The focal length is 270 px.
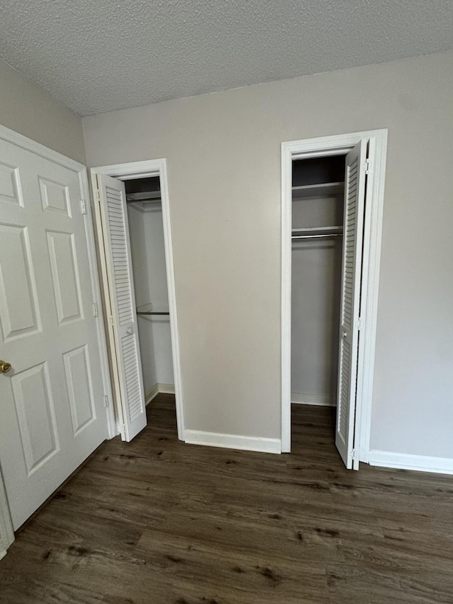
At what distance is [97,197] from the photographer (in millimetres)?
2072

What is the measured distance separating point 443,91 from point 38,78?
238cm

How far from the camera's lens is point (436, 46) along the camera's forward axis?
57.7 inches

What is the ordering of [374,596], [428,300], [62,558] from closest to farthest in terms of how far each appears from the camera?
[374,596] → [62,558] → [428,300]

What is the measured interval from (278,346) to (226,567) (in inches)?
48.7

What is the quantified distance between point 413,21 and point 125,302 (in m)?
2.45

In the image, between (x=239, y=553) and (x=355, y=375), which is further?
(x=355, y=375)

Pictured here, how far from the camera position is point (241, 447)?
7.01 feet

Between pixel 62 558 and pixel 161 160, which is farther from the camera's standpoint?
pixel 161 160

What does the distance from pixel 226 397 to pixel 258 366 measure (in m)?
0.38

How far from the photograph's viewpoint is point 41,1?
3.78ft

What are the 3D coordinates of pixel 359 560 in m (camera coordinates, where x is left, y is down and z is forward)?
(-0.65, 1.27, 1.29)

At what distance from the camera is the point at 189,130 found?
189 centimetres

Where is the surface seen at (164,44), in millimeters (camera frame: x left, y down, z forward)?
(321, -1346, 1408)

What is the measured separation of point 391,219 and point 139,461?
2467mm

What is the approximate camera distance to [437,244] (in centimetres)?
164

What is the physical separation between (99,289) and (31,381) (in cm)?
83

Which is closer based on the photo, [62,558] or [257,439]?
[62,558]

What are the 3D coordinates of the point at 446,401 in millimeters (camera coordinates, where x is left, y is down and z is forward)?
(-1457, 663, 1748)

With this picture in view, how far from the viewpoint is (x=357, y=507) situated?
157 centimetres

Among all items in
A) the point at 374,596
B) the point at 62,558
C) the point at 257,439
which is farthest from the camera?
the point at 257,439

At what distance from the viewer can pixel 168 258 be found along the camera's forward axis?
2.05 metres

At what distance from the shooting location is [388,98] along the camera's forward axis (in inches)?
62.7
